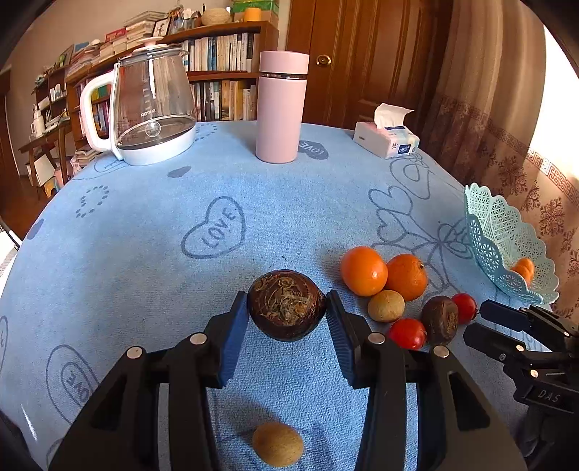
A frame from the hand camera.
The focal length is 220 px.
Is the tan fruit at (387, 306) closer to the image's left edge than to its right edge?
No

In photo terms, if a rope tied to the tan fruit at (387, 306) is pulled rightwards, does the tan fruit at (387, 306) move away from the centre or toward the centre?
Away from the centre

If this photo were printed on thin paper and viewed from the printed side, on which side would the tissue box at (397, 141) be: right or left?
Right

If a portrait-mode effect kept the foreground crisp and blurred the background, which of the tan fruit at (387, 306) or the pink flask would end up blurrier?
The pink flask

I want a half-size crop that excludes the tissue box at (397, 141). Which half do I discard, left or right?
Right

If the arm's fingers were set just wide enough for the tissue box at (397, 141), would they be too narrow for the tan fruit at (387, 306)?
No

